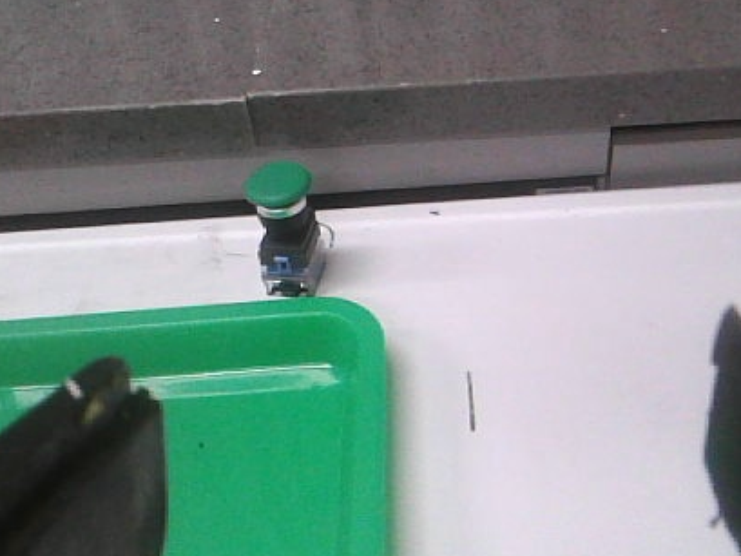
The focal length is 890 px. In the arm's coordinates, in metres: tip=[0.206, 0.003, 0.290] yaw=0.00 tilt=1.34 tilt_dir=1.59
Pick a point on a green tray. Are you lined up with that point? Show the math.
Green tray: pixel (250, 464)
Going straight down, the gripper lands: below the image
Gap right in the image ≈ -0.110 m
Gap up in the image ≈ 0.201 m
Image right, in the arm's axes = (cos(yaw), sin(yaw)) = (cos(0.00), sin(0.00)) = (1.000, 0.000)
Image up, in the arm's axes = (-sin(yaw), cos(yaw)) = (0.000, 1.000)
Move = gap right · image right + gap up · image up = -0.110 · (1.000, 0.000) + 0.201 · (0.000, 1.000) = (-0.110, 0.201) m
New position = tip + move = (0.206, 0.003) + (-0.110, 0.201) = (0.096, 0.204) m
Distance to move = √((-0.110)² + 0.201²) = 0.229 m
Lined up (within 0.02 m)? 0.229 ≥ 0.02, so no
